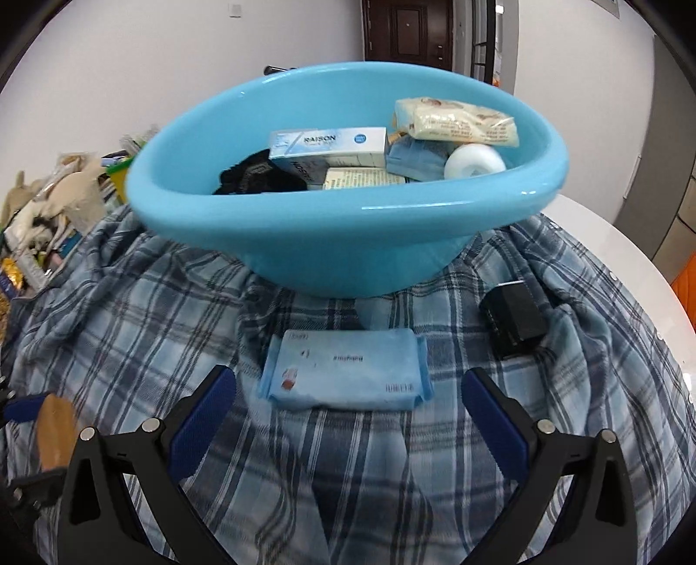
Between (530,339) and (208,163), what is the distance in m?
0.276

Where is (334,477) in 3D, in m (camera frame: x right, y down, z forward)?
(-0.006, 0.093, 0.110)

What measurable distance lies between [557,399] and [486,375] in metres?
0.062

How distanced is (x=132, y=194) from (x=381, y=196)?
11.7 cm

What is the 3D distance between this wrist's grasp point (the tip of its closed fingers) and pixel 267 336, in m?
0.059

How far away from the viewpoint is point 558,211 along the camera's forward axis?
274 millimetres

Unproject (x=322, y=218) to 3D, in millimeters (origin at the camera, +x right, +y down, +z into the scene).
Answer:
(-6, -18, 65)

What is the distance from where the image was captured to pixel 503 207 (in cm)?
6.8

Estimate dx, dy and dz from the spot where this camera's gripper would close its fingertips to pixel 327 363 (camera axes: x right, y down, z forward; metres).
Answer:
(-0.011, 0.000, 0.003)

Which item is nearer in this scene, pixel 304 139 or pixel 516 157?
pixel 516 157

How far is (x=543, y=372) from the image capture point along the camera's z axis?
0.125 metres

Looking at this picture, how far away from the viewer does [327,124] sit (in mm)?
264

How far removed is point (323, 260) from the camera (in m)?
0.120

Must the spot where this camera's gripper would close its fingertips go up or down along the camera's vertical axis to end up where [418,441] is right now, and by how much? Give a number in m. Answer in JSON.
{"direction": "down", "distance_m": 0.042}

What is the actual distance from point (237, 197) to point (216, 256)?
15.7 cm

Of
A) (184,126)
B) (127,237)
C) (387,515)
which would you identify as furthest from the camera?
(127,237)

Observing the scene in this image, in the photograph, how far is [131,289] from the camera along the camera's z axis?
0.612ft

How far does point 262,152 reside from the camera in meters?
0.208

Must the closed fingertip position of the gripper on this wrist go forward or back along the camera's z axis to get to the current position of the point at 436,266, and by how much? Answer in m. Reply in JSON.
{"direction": "forward", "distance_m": 0.034}

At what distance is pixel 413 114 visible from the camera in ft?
0.430

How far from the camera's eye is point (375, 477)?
0.107 metres

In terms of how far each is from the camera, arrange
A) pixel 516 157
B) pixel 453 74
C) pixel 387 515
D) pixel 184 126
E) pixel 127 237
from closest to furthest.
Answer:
1. pixel 387 515
2. pixel 516 157
3. pixel 184 126
4. pixel 453 74
5. pixel 127 237

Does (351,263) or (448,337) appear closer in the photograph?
(351,263)

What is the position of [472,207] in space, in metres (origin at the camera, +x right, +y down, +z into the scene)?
(0.035, -0.023, 0.066)

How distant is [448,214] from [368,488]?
124 mm

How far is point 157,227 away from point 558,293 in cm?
24.1

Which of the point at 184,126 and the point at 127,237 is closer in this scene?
the point at 184,126
